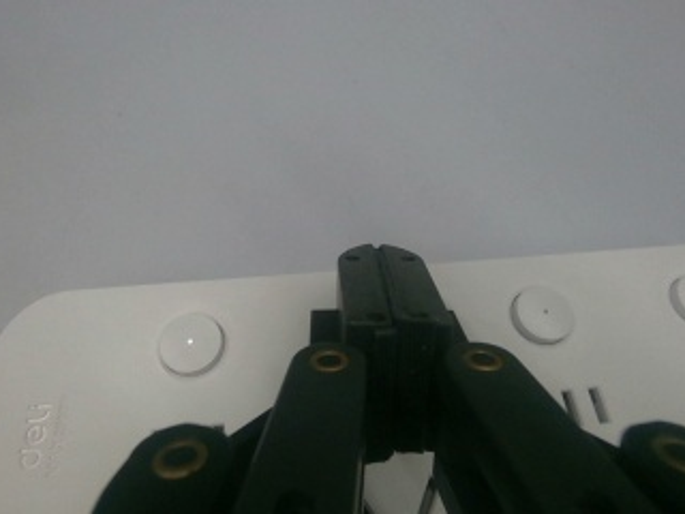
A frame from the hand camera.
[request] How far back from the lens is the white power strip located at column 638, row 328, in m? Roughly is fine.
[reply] 0.11 meters from the camera.
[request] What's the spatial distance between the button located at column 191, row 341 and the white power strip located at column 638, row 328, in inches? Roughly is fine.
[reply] Somewhere around 4 inches.
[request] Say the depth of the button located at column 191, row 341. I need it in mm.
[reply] Depth: 104 millimeters.
